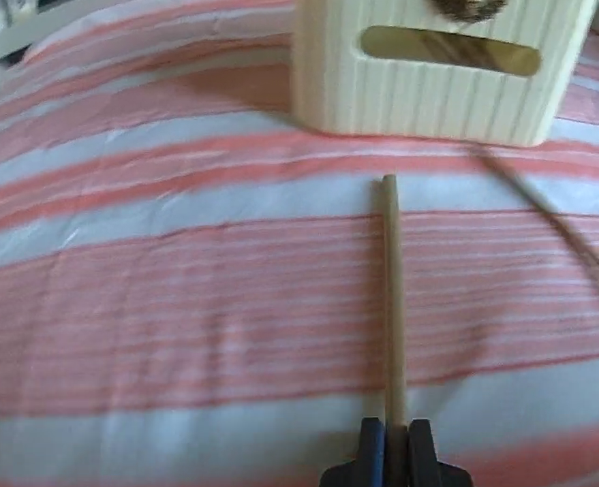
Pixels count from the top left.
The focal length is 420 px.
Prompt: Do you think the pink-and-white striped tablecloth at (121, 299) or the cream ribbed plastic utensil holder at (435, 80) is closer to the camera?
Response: Checking the pink-and-white striped tablecloth at (121, 299) against the cream ribbed plastic utensil holder at (435, 80), the one with less depth is the pink-and-white striped tablecloth.

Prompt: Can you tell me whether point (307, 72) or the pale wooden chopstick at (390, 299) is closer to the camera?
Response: From the camera's viewpoint, the closer of point (307, 72) and the pale wooden chopstick at (390, 299) is the pale wooden chopstick at (390, 299).

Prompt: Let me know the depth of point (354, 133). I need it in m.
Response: Looking through the camera, point (354, 133) is about 0.232 m away.

